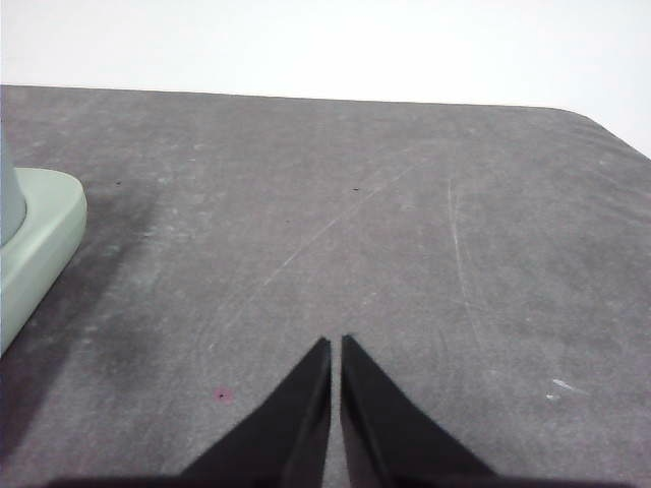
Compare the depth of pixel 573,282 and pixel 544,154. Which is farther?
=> pixel 544,154
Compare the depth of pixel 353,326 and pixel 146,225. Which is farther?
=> pixel 146,225
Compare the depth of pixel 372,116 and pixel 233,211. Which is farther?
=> pixel 372,116
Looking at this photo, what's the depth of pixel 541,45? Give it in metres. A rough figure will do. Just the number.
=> 0.66
